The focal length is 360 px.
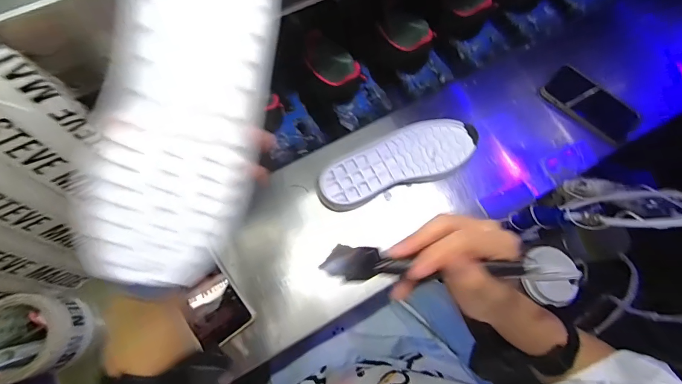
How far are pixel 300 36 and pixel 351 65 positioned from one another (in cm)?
10.1

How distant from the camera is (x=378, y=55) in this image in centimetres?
68.1

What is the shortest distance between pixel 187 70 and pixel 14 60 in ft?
0.421

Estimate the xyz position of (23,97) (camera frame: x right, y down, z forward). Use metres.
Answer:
(-0.239, -0.071, 0.269)

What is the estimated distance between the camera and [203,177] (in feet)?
0.858

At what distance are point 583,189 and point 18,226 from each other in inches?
28.13

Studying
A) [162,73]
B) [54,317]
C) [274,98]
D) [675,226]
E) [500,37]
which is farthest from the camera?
[500,37]

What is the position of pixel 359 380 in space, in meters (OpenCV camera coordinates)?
(0.023, 0.238, 0.453)

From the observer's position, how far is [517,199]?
0.569 meters

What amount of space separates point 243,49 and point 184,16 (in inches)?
1.58

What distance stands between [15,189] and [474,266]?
404 millimetres

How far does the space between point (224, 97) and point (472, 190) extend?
0.448 metres

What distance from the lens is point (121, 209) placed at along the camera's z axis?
0.242m

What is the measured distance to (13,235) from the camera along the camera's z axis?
0.370 m

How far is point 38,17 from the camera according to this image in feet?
1.357

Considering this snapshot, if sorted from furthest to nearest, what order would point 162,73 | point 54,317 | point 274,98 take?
point 274,98 > point 54,317 > point 162,73

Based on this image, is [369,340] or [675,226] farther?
[369,340]

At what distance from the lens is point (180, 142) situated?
0.250 metres

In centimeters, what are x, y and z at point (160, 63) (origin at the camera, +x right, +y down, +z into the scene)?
(-11.7, -8.3, 23.1)

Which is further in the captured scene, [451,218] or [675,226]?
[675,226]

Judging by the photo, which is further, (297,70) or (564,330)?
(297,70)

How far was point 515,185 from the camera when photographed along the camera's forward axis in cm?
58.7

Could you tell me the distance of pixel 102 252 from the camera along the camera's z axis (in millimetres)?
240
